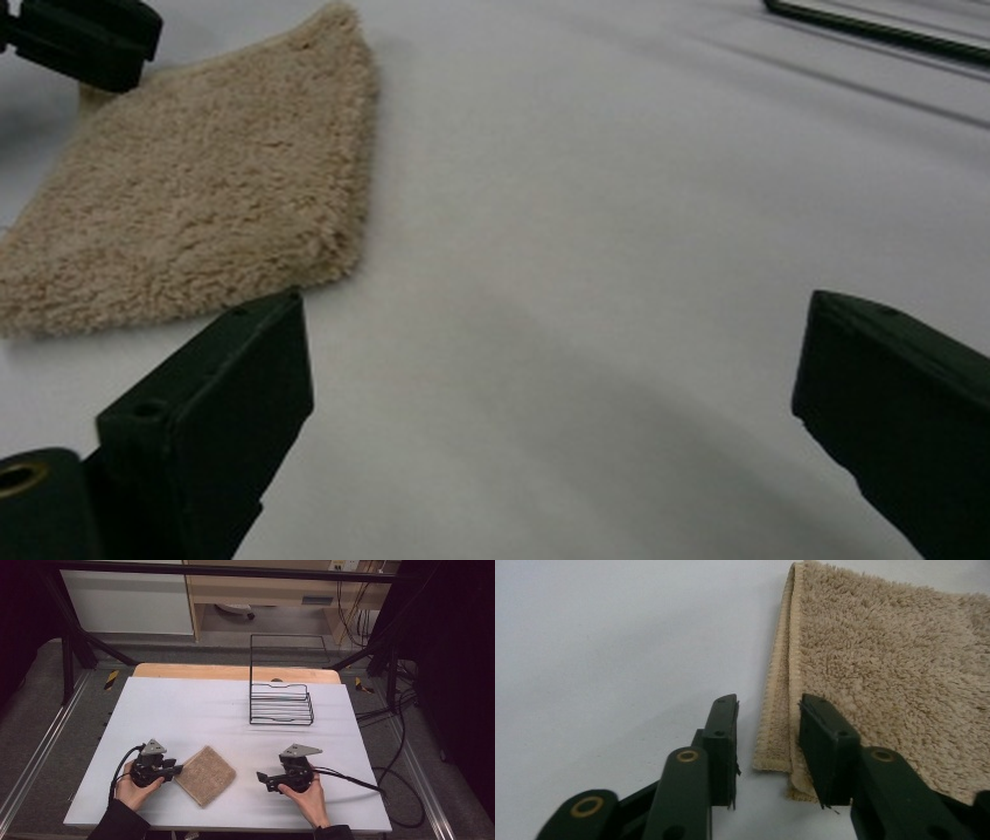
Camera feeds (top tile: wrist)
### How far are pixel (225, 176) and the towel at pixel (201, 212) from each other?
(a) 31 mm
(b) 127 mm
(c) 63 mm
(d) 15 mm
(d)

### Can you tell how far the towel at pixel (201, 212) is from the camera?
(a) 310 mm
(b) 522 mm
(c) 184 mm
(c)

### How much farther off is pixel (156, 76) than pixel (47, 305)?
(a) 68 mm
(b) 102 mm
(a)

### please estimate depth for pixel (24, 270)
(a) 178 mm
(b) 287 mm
(a)

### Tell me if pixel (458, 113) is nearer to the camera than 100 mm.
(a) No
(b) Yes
(a)

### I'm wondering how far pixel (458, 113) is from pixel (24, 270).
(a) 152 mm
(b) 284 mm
(a)

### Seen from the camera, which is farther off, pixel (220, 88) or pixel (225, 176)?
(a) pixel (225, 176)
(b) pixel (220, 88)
(b)

